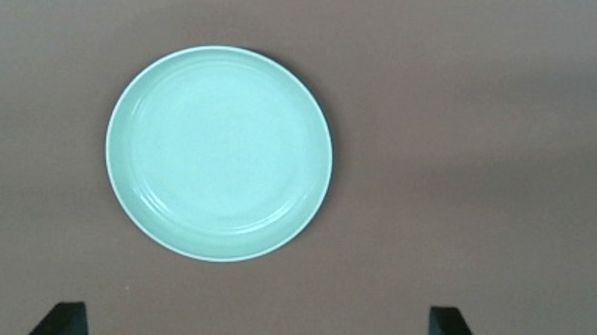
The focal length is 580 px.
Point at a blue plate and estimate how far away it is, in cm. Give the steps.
Pixel: (219, 139)
Endpoints: (106, 154), (331, 154)
Size in the image = 331 - 106 = 225 px
Actual size ≈ 19.8 cm
Distance = focal length · actual size / size in the image = 580 · 19.8 / 225 = 51.0 cm
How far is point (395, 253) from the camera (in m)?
0.551
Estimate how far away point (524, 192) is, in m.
0.534
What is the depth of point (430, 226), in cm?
54.4
